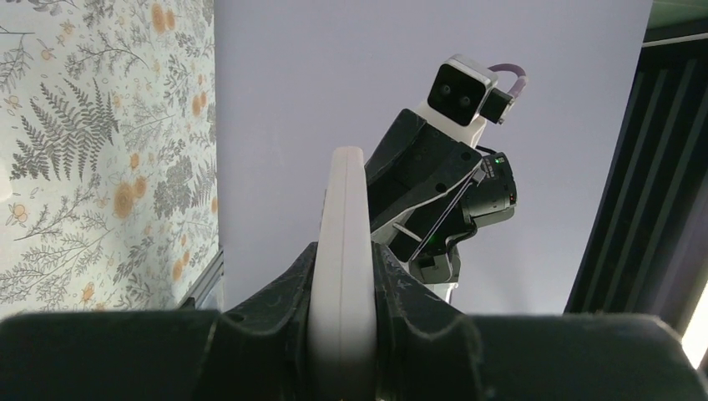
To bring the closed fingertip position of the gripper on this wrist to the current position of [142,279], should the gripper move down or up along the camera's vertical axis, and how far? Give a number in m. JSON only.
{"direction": "down", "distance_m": 0.090}

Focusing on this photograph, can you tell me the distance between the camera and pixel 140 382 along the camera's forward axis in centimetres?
3.0

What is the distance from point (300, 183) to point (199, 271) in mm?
297

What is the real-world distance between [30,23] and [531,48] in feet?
2.762

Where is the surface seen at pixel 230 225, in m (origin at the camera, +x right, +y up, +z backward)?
(-0.312, -0.054, -0.889)

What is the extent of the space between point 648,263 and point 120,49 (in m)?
2.555

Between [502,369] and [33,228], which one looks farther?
[33,228]

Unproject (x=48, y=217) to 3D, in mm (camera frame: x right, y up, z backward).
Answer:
(-288, -12, -333)

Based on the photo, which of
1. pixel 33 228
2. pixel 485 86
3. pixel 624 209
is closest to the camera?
pixel 485 86

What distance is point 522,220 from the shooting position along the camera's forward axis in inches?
35.51

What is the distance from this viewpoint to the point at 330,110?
818mm

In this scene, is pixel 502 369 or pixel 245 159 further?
pixel 245 159

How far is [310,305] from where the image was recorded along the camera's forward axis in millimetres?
87

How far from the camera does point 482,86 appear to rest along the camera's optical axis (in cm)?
26.6

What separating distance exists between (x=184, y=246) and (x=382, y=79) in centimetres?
53.7

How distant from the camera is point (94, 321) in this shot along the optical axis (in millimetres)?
33

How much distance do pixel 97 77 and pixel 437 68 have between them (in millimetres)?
639

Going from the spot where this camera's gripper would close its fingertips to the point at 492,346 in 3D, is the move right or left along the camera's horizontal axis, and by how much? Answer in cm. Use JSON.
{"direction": "right", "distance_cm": 1.6}

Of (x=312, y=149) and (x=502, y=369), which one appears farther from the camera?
(x=312, y=149)

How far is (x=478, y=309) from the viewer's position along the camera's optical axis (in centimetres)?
98.7

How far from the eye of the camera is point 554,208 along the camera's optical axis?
898 mm

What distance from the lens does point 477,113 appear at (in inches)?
11.11

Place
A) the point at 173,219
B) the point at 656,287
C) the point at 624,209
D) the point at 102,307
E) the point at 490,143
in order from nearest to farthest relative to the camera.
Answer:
the point at 102,307 → the point at 173,219 → the point at 490,143 → the point at 656,287 → the point at 624,209

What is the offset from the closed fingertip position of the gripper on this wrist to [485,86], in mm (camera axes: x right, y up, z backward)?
(99, 106, -116)

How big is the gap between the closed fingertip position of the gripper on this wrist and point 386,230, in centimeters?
9.3

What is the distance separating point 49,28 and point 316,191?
1.953 ft

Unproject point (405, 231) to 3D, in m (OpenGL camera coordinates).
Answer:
(0.036, -0.020, -0.262)
